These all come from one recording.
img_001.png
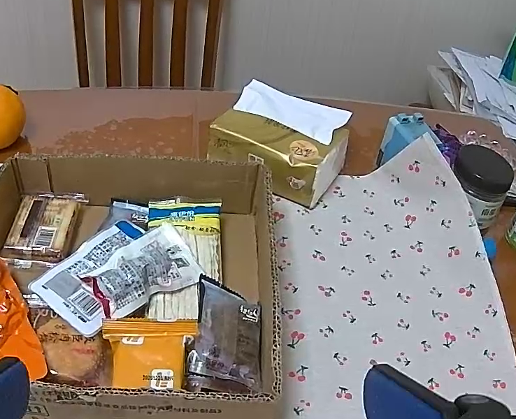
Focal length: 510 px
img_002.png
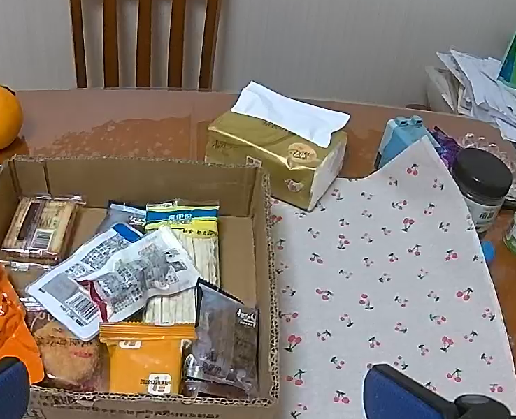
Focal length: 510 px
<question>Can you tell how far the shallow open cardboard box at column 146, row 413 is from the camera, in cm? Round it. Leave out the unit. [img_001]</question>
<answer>31</answer>
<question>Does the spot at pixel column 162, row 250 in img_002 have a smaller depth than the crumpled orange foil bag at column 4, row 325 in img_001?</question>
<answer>no</answer>
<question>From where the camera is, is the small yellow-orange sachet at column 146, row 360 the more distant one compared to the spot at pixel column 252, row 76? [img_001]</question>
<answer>no</answer>
